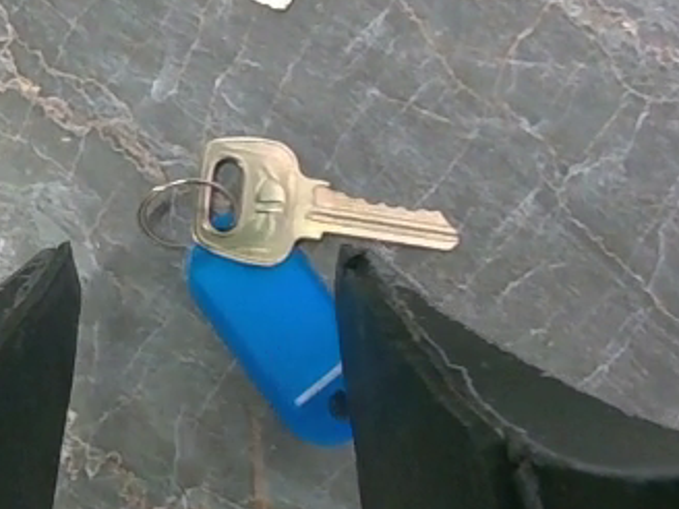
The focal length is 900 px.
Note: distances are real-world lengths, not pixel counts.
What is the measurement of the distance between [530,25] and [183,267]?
8.8cm

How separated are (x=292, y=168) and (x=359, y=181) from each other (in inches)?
0.55

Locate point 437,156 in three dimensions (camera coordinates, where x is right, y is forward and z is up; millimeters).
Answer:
(19, 184, 20)

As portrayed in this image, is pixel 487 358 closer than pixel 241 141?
Yes

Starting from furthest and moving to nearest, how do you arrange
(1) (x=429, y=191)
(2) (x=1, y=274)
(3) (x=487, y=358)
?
(1) (x=429, y=191) > (2) (x=1, y=274) > (3) (x=487, y=358)

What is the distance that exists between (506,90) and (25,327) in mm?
118

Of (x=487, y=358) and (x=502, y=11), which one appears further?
(x=502, y=11)

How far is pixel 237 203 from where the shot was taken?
0.559 ft

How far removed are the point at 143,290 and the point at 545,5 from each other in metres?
0.102

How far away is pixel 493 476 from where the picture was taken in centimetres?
7.0

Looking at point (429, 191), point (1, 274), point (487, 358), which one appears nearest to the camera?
point (487, 358)

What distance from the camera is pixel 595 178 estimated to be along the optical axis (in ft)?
0.631

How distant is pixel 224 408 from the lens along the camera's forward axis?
172 millimetres

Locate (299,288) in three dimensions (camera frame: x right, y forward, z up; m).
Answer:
(-0.008, 0.172, -0.006)

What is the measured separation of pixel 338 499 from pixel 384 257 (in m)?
0.047

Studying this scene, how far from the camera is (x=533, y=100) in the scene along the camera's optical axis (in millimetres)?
189

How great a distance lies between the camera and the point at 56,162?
165 millimetres

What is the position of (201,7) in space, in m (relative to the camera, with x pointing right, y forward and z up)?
(-0.027, 0.172, 0.049)

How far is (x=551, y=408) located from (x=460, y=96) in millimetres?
108

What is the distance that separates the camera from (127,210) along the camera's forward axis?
0.168 meters

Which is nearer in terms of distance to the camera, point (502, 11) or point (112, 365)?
point (112, 365)

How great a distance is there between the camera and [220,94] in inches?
6.81

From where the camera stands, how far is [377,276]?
131 millimetres
